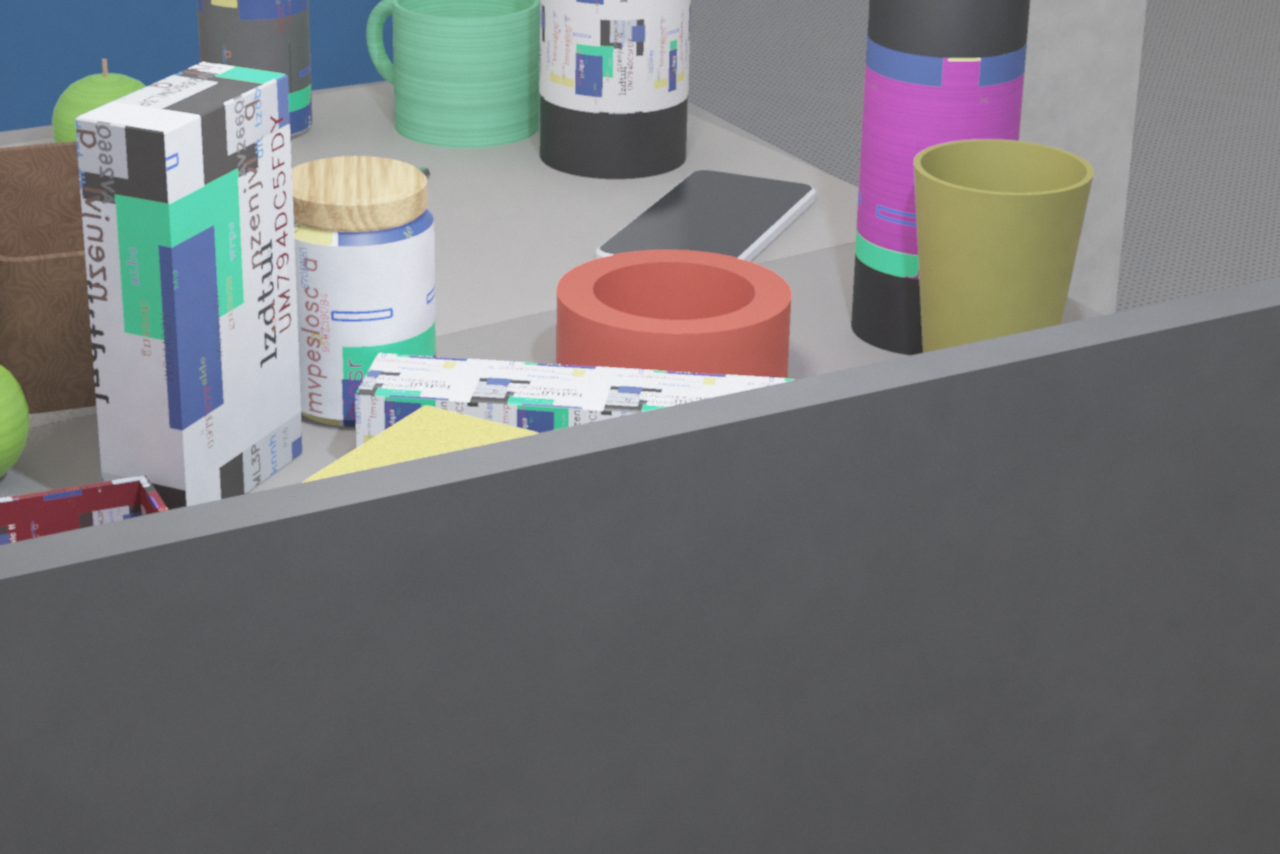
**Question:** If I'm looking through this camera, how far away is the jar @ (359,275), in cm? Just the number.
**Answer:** 110.8

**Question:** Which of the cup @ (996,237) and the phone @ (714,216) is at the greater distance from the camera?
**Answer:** phone

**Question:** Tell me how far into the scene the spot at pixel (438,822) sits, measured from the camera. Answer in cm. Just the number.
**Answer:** 78.8

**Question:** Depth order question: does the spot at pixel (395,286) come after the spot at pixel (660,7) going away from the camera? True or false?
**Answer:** False

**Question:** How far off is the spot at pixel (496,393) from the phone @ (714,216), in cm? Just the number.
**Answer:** 34.1

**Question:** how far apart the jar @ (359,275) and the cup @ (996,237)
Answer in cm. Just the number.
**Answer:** 28.3

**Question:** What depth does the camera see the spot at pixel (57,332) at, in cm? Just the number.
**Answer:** 113.8

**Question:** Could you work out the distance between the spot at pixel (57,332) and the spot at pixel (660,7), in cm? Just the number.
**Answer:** 45.3

